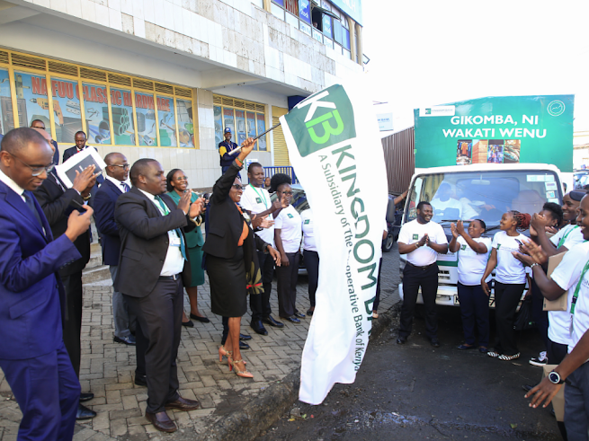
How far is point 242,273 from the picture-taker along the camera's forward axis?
4104 millimetres

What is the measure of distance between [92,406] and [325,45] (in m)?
16.6

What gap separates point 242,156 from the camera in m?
3.58

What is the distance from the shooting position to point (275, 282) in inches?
311

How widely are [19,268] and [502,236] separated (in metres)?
4.73

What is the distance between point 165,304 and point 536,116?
6175 mm

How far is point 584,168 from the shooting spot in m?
45.2

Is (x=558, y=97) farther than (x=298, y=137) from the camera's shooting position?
Yes

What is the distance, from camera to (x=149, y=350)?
321 cm

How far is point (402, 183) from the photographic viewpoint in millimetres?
11377

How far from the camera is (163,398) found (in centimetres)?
320

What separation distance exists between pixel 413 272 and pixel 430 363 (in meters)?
1.10

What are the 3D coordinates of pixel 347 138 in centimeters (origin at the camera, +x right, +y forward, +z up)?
(39, 316, 60)

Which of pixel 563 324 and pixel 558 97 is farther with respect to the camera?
pixel 558 97

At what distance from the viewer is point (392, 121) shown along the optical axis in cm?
1703

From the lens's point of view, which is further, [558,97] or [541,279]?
[558,97]

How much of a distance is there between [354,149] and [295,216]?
8.85 feet

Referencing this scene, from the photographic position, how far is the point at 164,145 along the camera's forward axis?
38.9ft

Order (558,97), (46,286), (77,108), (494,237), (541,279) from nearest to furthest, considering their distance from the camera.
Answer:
(46,286), (541,279), (494,237), (558,97), (77,108)

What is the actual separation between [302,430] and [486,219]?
3.81m

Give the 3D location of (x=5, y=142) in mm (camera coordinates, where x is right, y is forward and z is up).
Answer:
(-1535, 2281, 416)

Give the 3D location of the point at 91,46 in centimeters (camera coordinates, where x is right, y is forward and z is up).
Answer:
(-457, 966, 392)

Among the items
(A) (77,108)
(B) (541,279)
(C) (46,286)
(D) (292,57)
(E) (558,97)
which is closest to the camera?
(C) (46,286)
